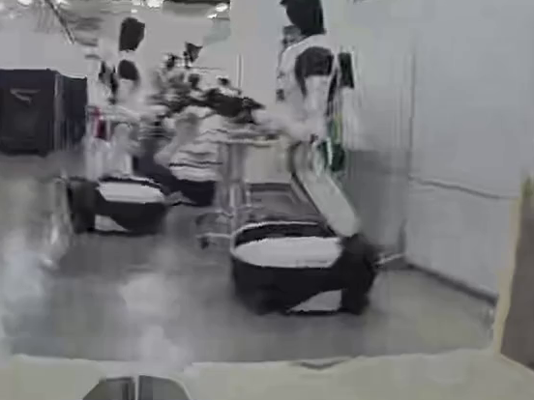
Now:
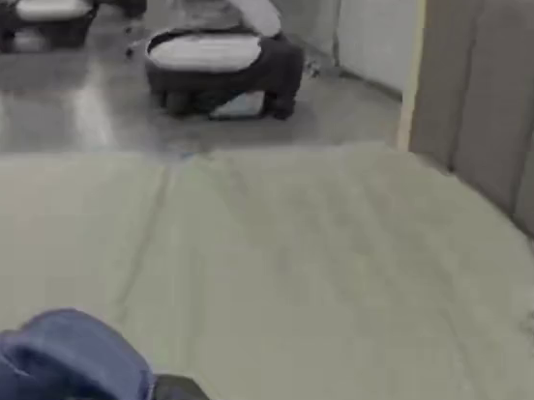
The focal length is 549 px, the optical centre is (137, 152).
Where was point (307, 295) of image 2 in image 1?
out of view
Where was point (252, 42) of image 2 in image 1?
[332, 243]
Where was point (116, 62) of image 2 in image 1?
[194, 250]
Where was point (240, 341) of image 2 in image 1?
out of view
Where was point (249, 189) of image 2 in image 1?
[385, 396]
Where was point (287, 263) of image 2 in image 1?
out of view
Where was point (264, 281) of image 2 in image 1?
out of view
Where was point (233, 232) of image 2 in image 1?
out of view
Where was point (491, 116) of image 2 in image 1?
out of view
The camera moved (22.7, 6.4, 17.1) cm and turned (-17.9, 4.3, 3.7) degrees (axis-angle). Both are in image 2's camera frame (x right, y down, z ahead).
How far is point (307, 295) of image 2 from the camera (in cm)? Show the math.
Same point in image 1: out of view, so can't triangulate
Estimated depth ~ 56.3 cm
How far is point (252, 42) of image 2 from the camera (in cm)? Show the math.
Same point in image 1: (332, 243)
Lens distortion: too large to triangulate
Estimated depth ~ 232.9 cm
